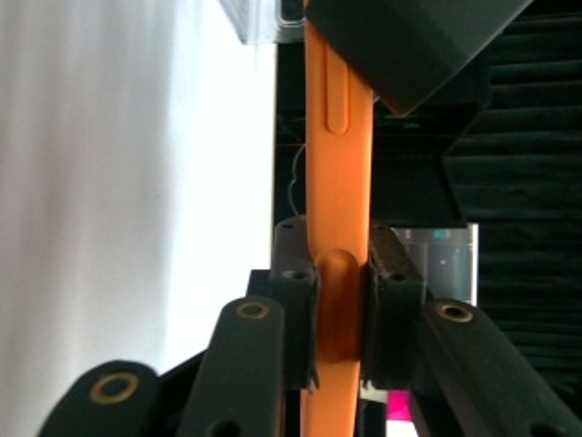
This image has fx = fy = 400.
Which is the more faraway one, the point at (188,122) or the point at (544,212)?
The point at (544,212) is farther.
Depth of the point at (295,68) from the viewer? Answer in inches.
I'd say 53.8 inches.
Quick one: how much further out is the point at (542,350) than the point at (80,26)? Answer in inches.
About 82.4 inches.
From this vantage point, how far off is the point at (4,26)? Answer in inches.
4.7 inches.
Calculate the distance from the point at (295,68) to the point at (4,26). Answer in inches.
My estimate is 52.5 inches.
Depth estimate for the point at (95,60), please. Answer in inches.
About 6.2 inches.
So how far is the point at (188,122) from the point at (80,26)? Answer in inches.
Around 3.7 inches.
